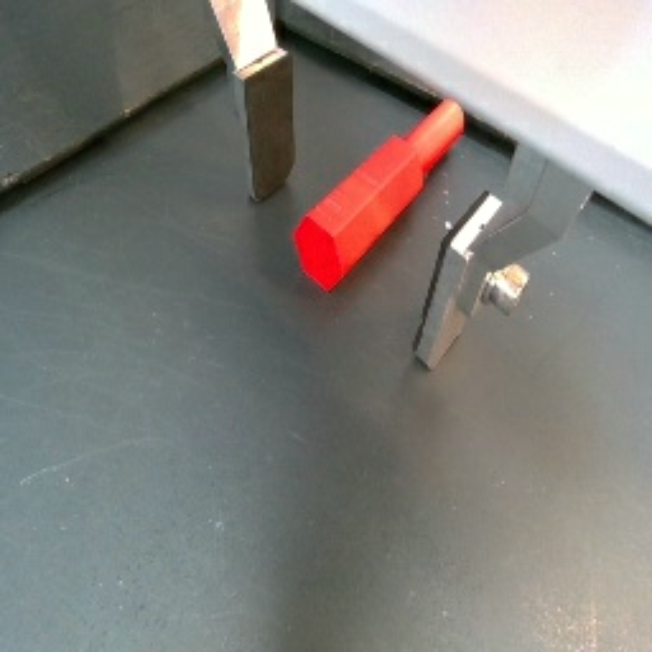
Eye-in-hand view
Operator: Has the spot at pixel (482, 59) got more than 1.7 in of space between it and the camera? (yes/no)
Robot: Yes
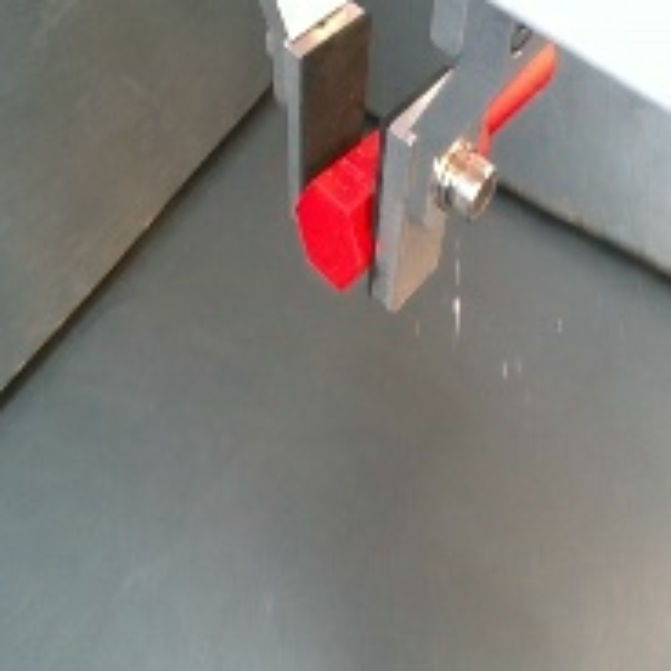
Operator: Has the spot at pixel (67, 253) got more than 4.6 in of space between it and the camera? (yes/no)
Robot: Yes
